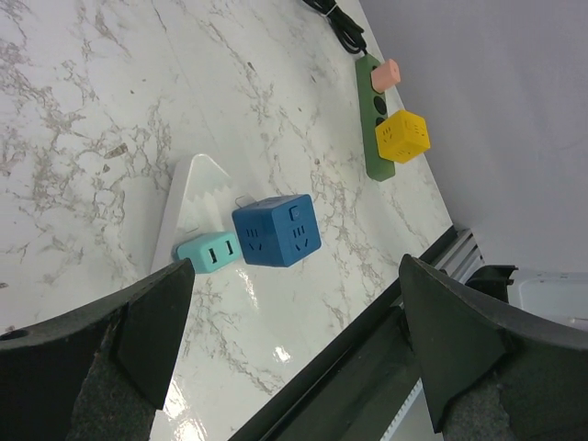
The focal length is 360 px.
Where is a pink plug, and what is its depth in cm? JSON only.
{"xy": [386, 73], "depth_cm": 62.8}
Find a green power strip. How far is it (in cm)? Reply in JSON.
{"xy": [369, 112], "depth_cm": 63.3}
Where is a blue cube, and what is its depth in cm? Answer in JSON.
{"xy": [276, 230], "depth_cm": 33.1}
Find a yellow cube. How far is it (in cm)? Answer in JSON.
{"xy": [404, 136], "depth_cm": 56.5}
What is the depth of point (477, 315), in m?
0.09
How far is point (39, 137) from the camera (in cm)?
30.3
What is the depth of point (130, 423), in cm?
9.5
